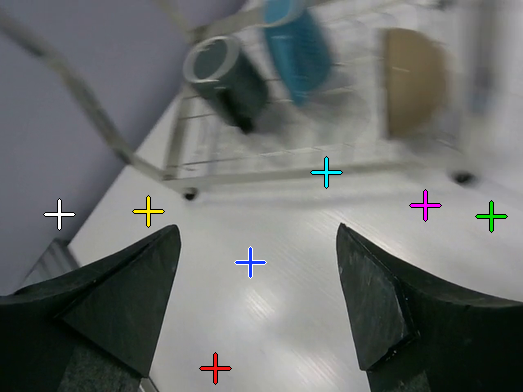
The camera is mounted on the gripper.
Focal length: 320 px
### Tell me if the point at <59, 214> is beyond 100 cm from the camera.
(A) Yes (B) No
(B) No

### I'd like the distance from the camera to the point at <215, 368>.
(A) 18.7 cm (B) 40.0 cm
(B) 40.0 cm

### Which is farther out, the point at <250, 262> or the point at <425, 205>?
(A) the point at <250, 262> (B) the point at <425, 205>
(A) the point at <250, 262>

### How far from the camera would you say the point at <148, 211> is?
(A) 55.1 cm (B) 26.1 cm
(A) 55.1 cm

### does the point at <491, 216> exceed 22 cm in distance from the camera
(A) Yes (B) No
(A) Yes

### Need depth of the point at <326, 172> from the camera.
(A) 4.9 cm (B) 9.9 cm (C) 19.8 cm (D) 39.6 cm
(D) 39.6 cm

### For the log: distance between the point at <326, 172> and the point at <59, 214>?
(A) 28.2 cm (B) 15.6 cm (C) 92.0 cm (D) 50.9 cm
(D) 50.9 cm

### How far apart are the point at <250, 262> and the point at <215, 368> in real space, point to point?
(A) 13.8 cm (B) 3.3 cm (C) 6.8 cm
(A) 13.8 cm

